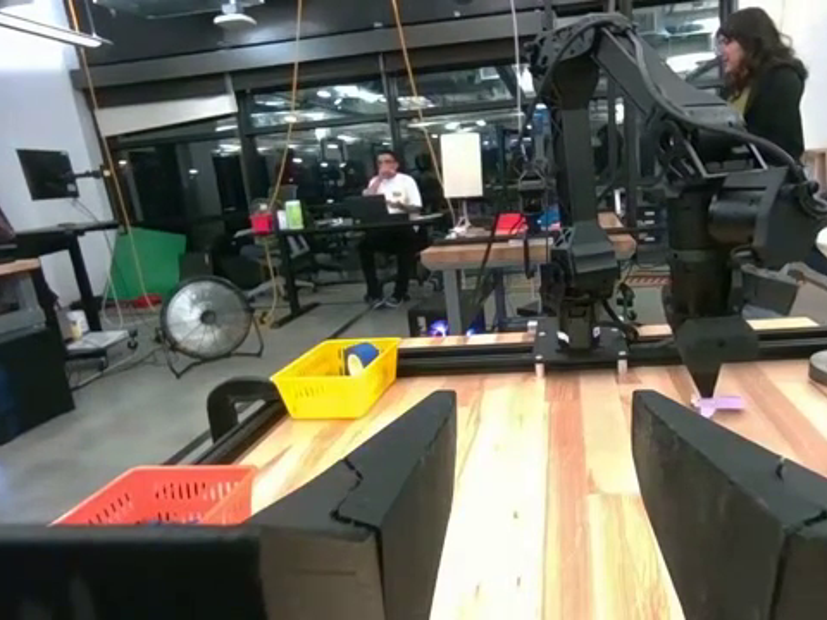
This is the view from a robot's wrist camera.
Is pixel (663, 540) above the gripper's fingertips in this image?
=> no
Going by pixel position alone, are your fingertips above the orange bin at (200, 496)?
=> yes
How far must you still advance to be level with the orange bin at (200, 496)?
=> about 26.5 centimeters
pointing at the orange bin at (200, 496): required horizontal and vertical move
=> left by 24.5 centimeters, then down by 22.9 centimeters
